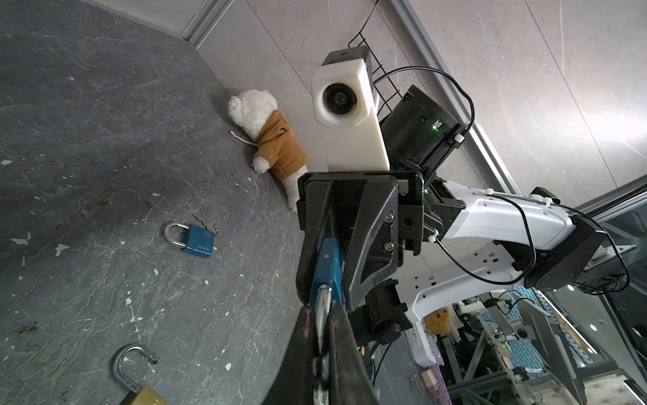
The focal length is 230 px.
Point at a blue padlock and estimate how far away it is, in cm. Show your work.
Pixel: (198, 237)
Edge pixels: (184, 250), (194, 225)
Size in pixels = √((194 - 184)² + (250 - 225)²) = 27 px
True size ≈ 3.5 cm
Distance from the camera = focal length × true size / size in pixels = 230 × 3.5 / 27 = 29.8 cm
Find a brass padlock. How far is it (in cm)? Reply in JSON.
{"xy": [147, 391], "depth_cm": 19.8}
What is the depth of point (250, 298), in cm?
34.3
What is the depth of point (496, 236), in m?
0.31
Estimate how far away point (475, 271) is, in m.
0.39
